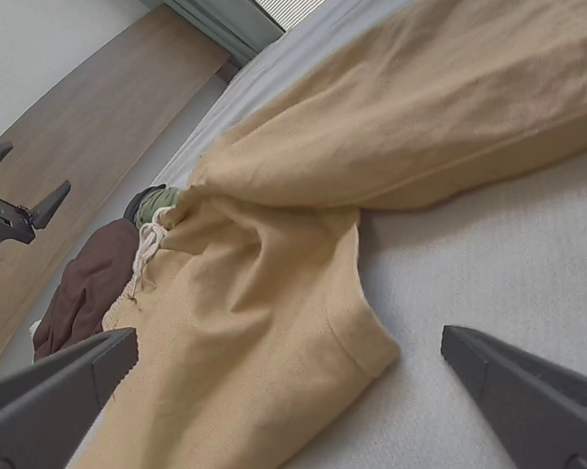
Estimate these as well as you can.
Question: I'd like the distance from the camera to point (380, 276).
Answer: 131 millimetres

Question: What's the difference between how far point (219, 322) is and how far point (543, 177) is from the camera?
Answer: 71 millimetres

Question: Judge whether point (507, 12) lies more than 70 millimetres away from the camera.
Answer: yes

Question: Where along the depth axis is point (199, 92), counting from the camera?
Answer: 1189 millimetres

